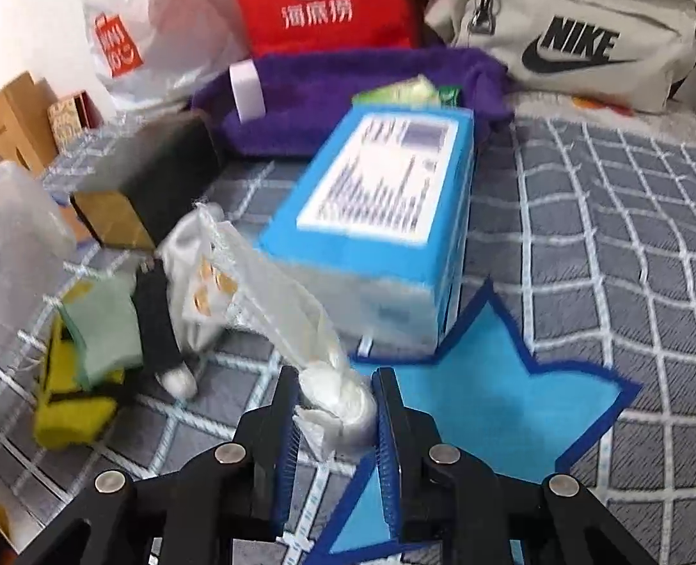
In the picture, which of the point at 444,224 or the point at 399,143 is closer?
the point at 444,224

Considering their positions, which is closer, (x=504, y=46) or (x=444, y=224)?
(x=444, y=224)

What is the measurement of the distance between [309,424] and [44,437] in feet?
0.601

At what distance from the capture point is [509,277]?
21.9 cm

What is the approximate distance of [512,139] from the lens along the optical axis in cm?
31.3

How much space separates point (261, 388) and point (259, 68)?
0.440 m

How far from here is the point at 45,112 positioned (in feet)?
2.431

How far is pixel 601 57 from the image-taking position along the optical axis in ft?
1.039

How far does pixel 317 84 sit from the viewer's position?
1.450 ft

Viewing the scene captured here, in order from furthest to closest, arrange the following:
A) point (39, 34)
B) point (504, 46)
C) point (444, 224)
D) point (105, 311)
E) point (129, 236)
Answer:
point (39, 34), point (504, 46), point (129, 236), point (105, 311), point (444, 224)

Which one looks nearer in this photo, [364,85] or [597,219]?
[597,219]

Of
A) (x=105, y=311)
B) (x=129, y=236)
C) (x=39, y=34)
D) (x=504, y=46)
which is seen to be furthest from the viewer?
(x=39, y=34)

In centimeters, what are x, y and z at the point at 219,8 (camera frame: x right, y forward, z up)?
(-20.3, 49.8, 44.1)

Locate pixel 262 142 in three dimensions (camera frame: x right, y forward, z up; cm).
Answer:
(-7.3, 32.0, 12.1)

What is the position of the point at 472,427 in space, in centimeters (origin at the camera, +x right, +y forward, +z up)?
(5.6, 16.3, -6.5)

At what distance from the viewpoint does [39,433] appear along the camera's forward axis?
0.542 ft

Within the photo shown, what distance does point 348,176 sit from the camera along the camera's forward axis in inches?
8.14

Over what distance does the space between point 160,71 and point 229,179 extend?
0.281m

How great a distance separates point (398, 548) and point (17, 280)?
0.851ft

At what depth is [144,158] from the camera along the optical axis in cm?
26.3

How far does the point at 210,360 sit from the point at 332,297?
0.268 ft

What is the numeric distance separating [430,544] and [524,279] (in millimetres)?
153

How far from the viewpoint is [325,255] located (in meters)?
0.174
